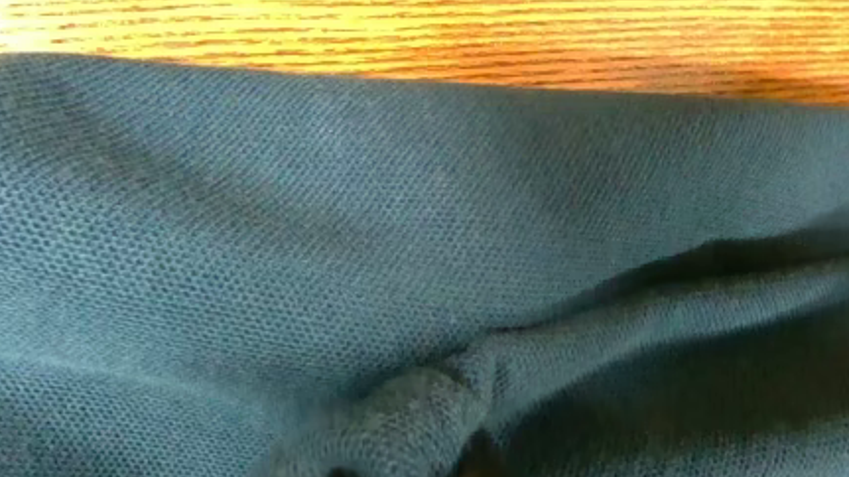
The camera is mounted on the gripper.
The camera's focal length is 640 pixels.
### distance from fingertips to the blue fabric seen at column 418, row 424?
1.2 centimetres

